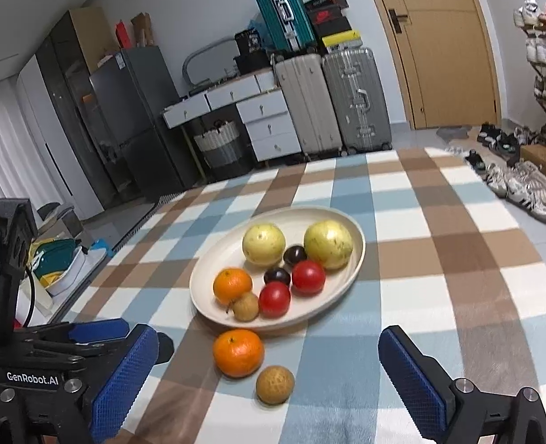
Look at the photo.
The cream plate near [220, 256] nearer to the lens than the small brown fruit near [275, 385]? no
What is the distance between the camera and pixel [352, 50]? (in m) around 1.519 metres
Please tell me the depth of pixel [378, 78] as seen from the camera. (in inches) around 61.6 inches
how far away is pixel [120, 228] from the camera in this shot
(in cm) around 246.3 centimetres
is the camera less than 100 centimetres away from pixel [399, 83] no
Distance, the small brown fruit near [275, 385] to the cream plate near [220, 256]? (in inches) around 8.3 inches
